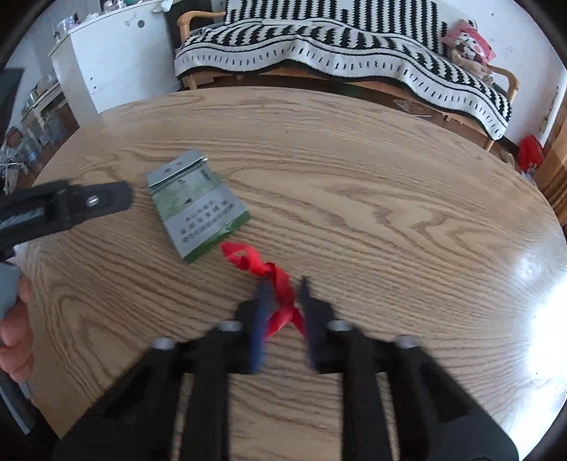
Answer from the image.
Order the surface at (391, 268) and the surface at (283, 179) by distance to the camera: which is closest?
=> The surface at (391, 268)
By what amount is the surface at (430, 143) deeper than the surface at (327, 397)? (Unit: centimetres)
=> 11.5cm
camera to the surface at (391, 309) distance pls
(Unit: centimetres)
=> 11.9cm
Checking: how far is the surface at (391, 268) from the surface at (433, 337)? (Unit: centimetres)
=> 5.8cm
